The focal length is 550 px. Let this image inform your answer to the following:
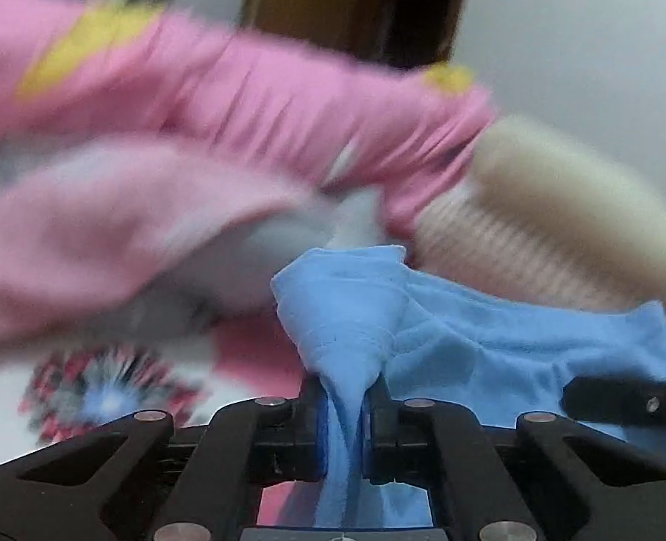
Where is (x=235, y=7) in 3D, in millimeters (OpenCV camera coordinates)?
(-429, -1137, 2181)

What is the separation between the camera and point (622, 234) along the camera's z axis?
1.173 feet

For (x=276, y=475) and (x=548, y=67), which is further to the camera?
(x=548, y=67)

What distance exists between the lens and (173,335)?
17.45 inches

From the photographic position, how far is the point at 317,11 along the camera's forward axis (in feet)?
7.321

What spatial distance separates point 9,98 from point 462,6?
190.8 cm

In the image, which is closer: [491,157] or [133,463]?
[133,463]

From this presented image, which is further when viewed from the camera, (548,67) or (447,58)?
(447,58)

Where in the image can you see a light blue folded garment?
(498, 346)

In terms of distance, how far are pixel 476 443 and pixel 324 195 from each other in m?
0.521

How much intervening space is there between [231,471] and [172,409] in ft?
1.030

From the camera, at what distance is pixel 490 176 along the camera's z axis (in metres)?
0.466

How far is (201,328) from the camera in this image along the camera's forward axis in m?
0.463

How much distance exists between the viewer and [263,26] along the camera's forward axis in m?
2.014

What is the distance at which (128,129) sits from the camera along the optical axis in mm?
422

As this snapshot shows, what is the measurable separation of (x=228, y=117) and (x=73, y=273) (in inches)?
8.17

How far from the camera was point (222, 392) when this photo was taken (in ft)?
1.311

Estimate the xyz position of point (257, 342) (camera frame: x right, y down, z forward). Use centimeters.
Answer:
(-6.5, 6.2, 47.3)
